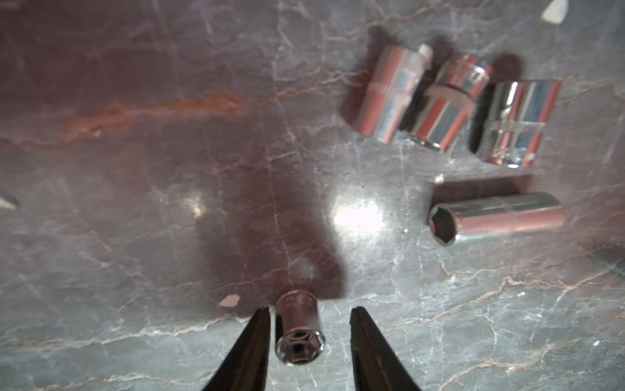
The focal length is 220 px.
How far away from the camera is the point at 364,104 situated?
2.68 inches

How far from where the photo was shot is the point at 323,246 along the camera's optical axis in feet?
0.31

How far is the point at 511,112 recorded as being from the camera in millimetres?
71

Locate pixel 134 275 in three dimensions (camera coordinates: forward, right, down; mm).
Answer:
(86, -69, 30)

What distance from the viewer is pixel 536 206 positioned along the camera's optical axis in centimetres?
8.6

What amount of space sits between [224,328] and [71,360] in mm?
66

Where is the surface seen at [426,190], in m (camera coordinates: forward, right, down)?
(0.091, 0.049, -0.002)

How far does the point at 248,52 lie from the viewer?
0.07 m

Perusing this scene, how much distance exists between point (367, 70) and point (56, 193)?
4.28 inches

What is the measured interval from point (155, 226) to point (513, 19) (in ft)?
0.46

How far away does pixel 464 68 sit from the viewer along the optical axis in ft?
0.21

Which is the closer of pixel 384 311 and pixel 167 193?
pixel 167 193

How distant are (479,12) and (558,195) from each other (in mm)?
90

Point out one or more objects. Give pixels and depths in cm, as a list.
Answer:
- small chrome socket (299,330): 8.3 cm
- desktop (169,237): 8.2 cm

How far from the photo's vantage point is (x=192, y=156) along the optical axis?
7.4 cm

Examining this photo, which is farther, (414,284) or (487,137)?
(414,284)

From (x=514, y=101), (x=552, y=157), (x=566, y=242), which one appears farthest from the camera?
(x=566, y=242)

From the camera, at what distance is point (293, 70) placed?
0.07 meters
